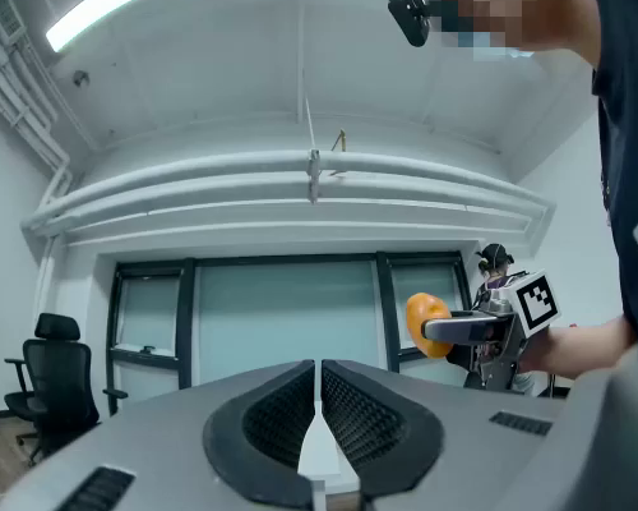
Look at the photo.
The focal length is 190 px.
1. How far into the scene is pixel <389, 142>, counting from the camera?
1.85 metres, roughly.
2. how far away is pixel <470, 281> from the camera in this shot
Its depth is about 1.68 metres.
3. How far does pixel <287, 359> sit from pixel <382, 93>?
Just about 2.74 metres.
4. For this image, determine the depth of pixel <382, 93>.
Pixel <382, 93> sits about 1.67 metres away.
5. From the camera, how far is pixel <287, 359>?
The depth is 1.43 metres.
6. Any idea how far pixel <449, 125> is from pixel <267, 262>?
It's about 2.72 metres.
